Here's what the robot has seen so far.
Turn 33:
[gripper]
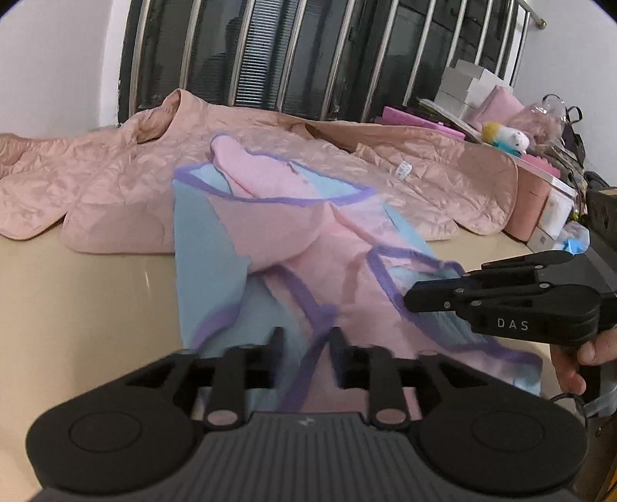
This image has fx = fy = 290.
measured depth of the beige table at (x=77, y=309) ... 6.3 inches
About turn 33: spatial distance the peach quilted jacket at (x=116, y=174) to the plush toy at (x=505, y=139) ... 28.3 inches
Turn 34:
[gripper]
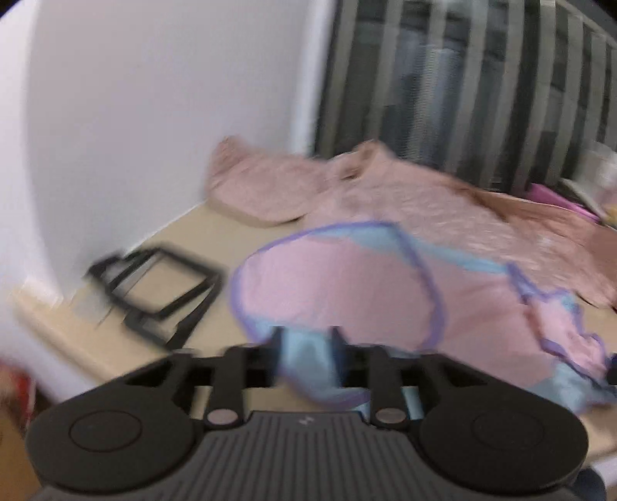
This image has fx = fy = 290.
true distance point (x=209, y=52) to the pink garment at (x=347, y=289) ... 15.6 inches
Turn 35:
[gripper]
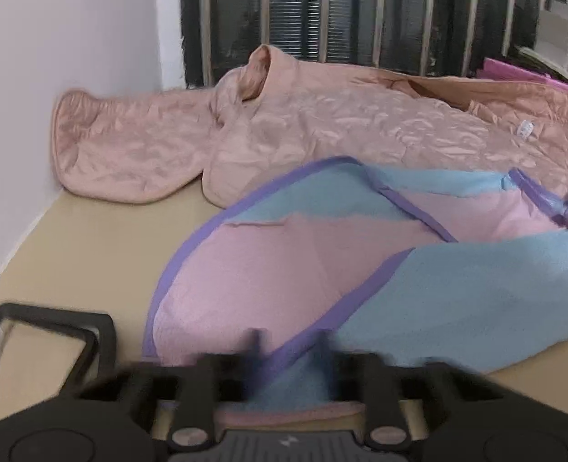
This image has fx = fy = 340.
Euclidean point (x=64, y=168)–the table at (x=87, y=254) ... 6.0 inches
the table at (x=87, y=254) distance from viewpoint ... 9.3 inches
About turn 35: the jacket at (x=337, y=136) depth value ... 16.1 inches
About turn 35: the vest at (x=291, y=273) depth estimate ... 8.7 inches
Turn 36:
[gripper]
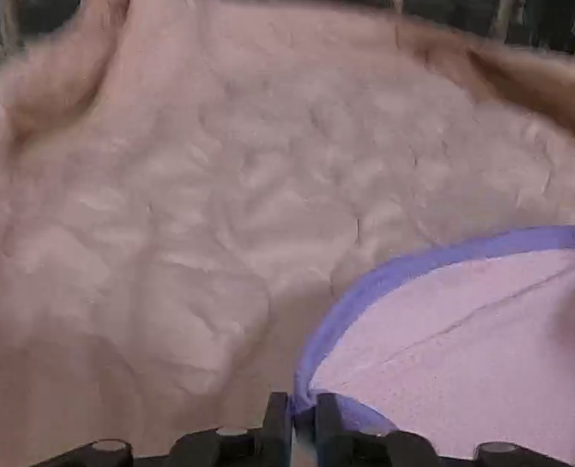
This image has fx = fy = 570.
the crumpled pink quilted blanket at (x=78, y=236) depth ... 13.1 inches
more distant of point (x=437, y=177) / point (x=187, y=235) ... point (x=437, y=177)
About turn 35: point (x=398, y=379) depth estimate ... 3.1 inches
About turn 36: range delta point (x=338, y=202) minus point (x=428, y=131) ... -4.2 inches
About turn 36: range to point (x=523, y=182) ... 16.7 inches
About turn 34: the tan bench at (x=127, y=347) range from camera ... 7.6 inches
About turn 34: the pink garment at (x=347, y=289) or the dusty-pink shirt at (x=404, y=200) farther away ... the dusty-pink shirt
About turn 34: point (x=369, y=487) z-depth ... 1.5 inches
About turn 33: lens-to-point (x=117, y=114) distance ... 24.4 inches
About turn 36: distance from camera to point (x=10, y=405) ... 8.7 inches
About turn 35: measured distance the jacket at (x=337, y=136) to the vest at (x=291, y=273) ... 9.7 inches
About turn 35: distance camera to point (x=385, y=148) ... 15.1 inches
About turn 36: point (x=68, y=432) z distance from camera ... 8.4 inches
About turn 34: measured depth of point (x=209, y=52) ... 13.0 inches
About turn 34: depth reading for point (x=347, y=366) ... 3.7 inches
